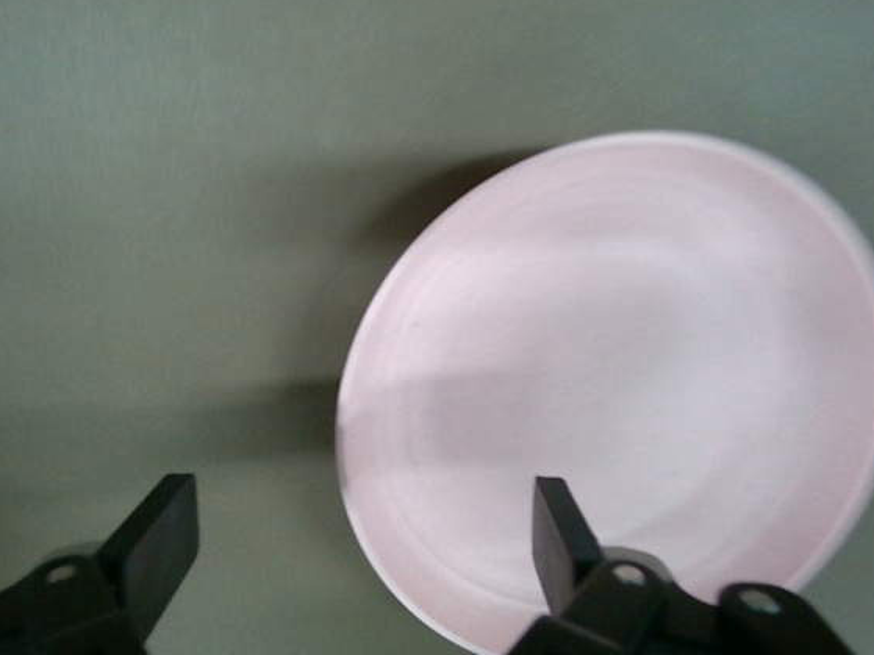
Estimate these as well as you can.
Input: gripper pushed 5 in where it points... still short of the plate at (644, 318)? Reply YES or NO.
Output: NO.
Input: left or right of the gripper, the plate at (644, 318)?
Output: Right.
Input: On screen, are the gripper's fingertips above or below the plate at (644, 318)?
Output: Below.
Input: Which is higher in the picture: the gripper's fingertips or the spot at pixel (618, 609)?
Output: The gripper's fingertips.
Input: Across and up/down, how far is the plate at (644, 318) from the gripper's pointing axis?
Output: 4.1 in to the right / 1.7 in up.
